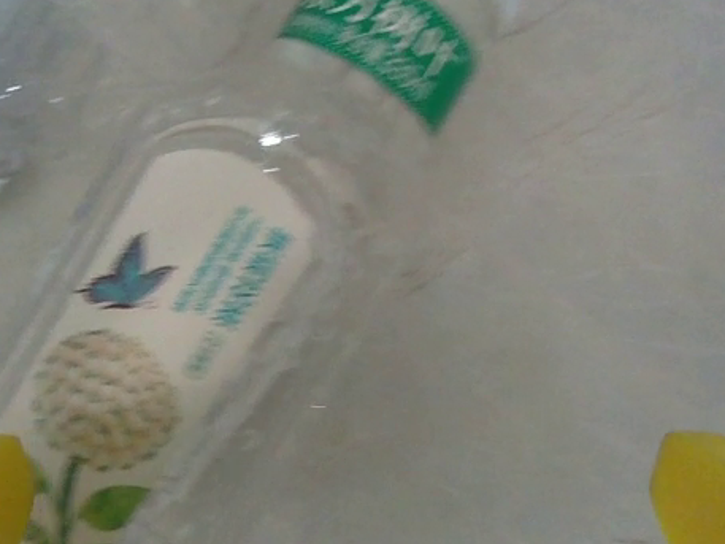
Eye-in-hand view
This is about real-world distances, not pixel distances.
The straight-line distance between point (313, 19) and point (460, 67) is 1.1 inches.
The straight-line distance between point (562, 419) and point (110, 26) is 6.1 inches.
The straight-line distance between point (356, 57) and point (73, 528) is 3.6 inches.
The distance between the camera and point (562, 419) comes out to 6.1 inches.
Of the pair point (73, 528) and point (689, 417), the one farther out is point (689, 417).
